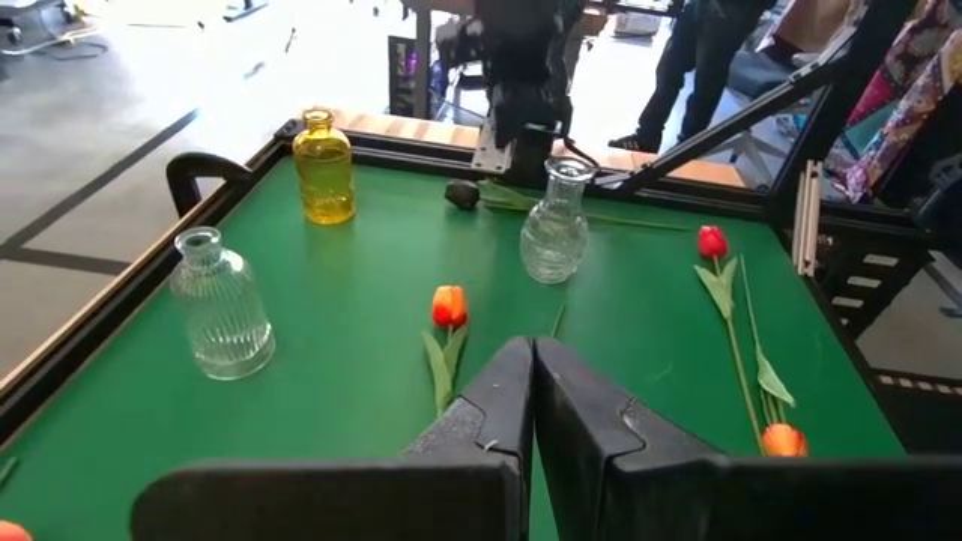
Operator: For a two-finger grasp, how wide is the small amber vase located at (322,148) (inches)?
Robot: about 2.4 in
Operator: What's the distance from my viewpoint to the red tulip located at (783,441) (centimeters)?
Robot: about 38.8 cm
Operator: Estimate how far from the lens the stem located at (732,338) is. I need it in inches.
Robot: about 20.1 in
